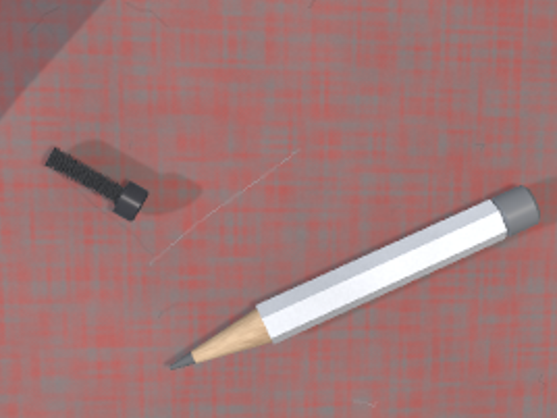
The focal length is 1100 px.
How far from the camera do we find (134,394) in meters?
0.249

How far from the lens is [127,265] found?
0.246 m

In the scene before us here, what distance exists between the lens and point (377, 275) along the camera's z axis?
0.794 feet

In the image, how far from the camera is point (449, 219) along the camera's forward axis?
0.246 m

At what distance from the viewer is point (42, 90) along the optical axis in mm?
241
